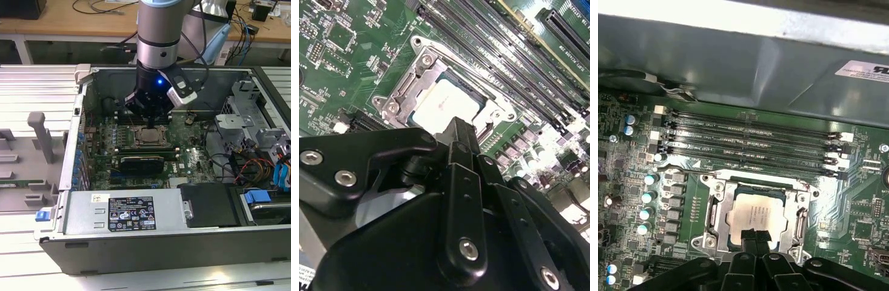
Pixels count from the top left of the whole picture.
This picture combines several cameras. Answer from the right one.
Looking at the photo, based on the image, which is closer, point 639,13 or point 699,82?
point 639,13

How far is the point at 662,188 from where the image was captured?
20.4 cm

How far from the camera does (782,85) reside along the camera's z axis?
13.3 cm

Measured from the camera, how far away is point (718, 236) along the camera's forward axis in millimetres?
197

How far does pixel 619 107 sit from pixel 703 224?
0.12 metres

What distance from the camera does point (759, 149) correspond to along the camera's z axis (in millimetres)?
203

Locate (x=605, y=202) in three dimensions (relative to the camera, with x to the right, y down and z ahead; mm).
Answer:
(-117, 48, 200)

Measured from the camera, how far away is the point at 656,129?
18.8cm

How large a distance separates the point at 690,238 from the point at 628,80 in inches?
5.34

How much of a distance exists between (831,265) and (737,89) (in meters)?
0.12

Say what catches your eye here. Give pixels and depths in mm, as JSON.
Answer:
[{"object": "cpu", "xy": [759, 212], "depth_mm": 196}]

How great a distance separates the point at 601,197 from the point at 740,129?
13.3 cm

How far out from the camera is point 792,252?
0.20m

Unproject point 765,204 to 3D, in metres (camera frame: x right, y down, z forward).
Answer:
(0.018, 0.048, 0.197)

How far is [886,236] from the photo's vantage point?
206 mm

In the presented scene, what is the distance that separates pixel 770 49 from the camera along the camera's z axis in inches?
3.60

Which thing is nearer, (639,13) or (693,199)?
(639,13)

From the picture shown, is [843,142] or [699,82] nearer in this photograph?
[699,82]
